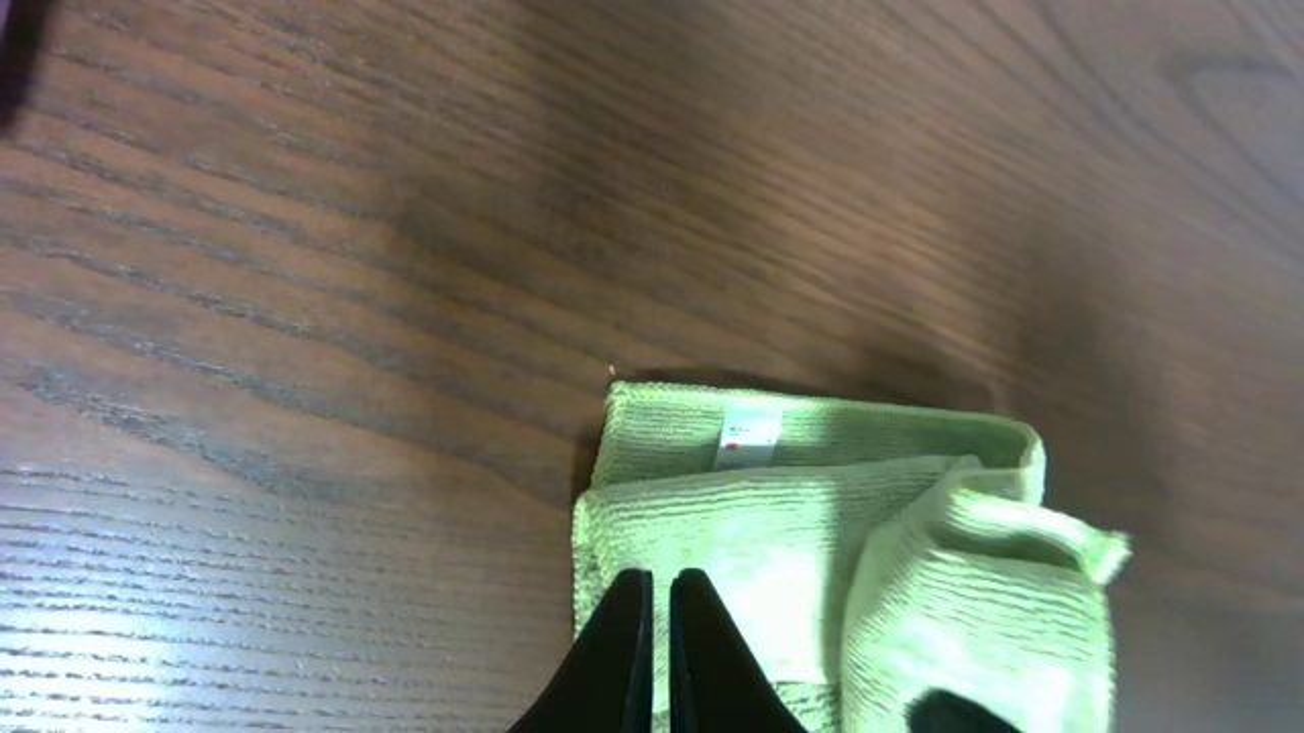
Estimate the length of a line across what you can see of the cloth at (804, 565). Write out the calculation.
Physical size ≈ 12.5 cm
Opposite edges: (573, 546), (1103, 591)
Size in the image = √((1103 − 573)² + (591 − 546)²) = 532 px
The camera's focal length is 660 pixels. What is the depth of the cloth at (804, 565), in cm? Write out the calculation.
Distance = focal length × physical size / size in the image = 660 × 12.5 / 532 = 15.5 cm
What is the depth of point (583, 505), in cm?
18.1
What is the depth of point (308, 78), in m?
0.16
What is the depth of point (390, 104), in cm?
16.4
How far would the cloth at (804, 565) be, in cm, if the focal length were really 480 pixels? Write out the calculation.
Distance = focal length × physical size / size in the image = 480 × 12.5 / 532 = 11.3 cm
